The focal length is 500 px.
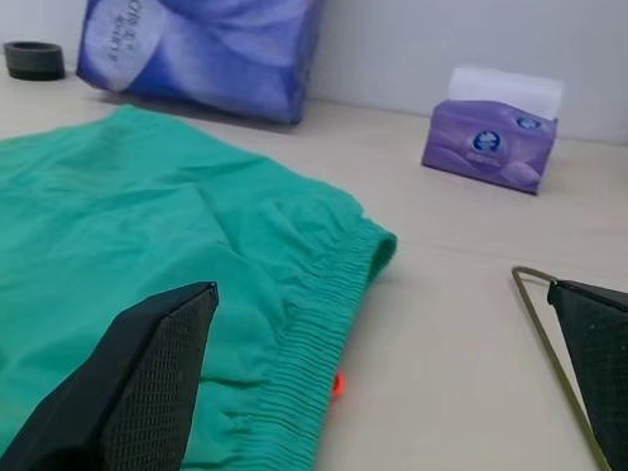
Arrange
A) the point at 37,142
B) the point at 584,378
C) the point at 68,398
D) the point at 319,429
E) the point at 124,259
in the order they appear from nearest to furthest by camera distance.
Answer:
the point at 68,398
the point at 584,378
the point at 319,429
the point at 124,259
the point at 37,142

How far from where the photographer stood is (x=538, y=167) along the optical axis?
0.456 m

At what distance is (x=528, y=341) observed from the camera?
0.258m

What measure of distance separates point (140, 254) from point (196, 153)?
0.564 ft

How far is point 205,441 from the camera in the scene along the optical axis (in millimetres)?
162

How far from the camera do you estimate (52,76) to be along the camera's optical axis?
24.28 inches

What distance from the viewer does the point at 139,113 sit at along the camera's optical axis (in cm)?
49.0

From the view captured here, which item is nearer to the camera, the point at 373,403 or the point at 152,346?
the point at 152,346

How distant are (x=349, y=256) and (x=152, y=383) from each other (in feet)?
0.668

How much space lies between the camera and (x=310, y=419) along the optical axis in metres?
0.178

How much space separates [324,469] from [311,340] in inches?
2.16

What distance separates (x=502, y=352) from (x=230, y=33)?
419 millimetres

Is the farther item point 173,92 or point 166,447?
point 173,92

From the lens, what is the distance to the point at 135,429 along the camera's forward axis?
0.215ft

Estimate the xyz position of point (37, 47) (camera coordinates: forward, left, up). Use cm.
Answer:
(61.5, 33.4, 22.8)

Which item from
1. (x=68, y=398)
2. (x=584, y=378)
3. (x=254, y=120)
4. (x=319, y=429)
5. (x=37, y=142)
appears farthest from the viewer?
(x=254, y=120)

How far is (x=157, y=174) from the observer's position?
0.370m

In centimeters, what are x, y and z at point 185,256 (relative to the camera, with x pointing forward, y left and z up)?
(24.1, 6.2, -1.0)

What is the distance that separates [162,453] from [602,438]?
0.072 m

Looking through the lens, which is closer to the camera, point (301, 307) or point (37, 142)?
point (301, 307)

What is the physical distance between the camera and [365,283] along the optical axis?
0.252m

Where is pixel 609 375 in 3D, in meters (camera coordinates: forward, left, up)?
(0.081, -0.050, -0.024)

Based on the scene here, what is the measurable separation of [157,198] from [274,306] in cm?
14.7
